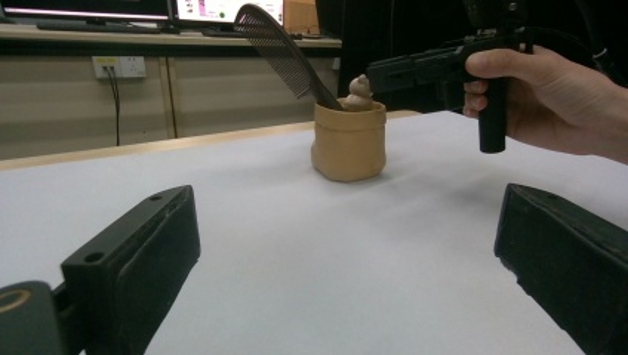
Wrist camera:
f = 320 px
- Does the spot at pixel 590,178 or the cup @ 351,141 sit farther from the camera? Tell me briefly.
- That's the spot at pixel 590,178.
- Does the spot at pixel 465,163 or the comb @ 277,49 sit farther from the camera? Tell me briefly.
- That's the spot at pixel 465,163.
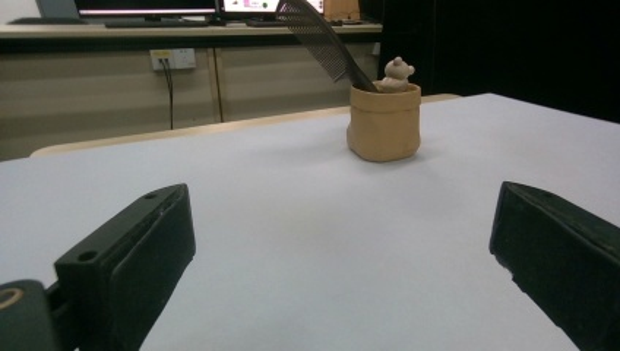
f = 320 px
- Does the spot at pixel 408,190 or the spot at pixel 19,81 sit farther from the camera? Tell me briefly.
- That's the spot at pixel 19,81.
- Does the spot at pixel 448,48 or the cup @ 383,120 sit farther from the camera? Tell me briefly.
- That's the spot at pixel 448,48.
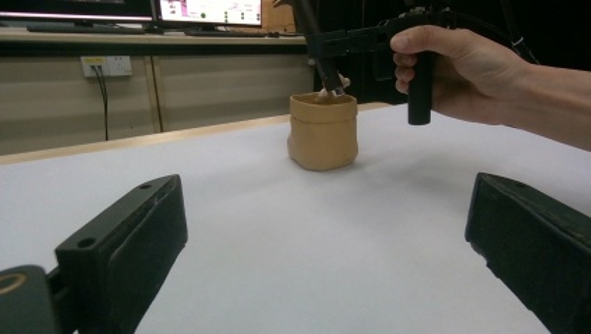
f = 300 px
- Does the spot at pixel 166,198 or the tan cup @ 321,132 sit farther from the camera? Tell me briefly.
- That's the tan cup @ 321,132.
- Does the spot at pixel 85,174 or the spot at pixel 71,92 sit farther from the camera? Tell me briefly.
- That's the spot at pixel 71,92.
